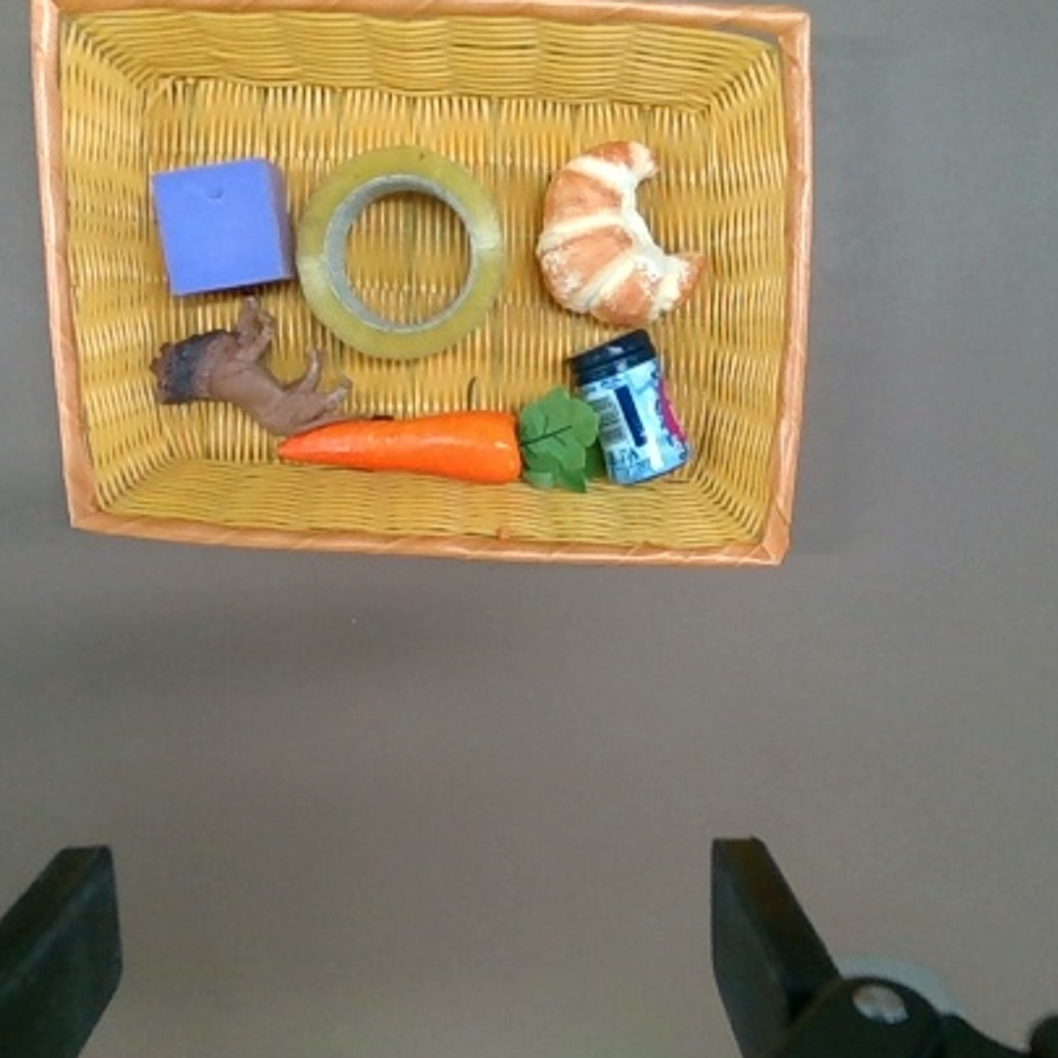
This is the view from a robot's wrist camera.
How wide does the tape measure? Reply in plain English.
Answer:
Somewhere near 0.113 m.
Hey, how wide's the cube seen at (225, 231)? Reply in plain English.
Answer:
0.064 m or so.
